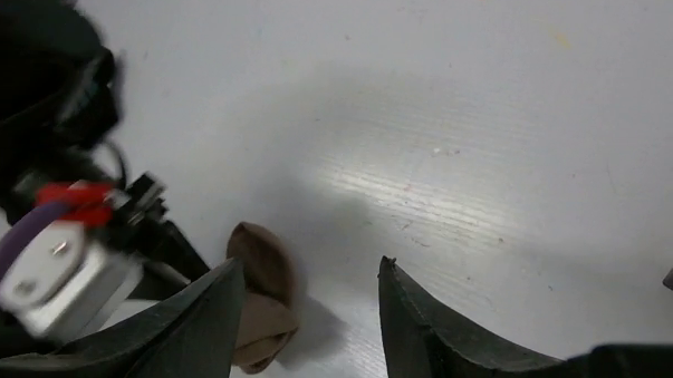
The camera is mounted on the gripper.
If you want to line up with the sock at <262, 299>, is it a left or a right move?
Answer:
Pretty sure it's left.
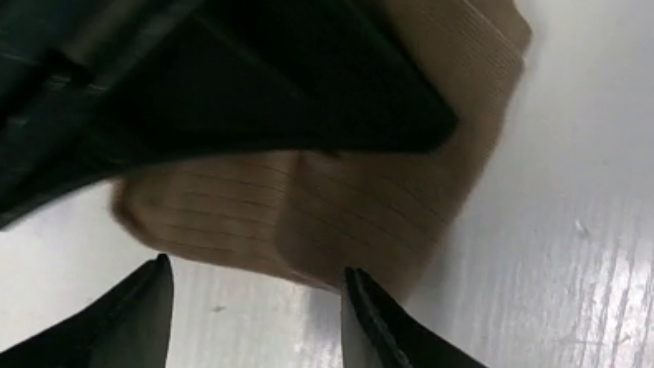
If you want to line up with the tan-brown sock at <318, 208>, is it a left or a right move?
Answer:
Pretty sure it's right.
